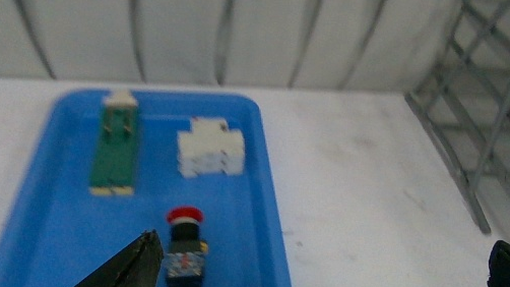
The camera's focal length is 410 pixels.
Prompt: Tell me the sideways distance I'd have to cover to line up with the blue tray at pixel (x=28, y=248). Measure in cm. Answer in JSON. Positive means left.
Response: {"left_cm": 25.2}

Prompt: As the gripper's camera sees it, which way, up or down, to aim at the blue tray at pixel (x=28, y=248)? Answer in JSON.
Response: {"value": "down"}

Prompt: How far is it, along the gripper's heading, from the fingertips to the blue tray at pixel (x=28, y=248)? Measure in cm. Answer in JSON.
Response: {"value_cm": 21.1}

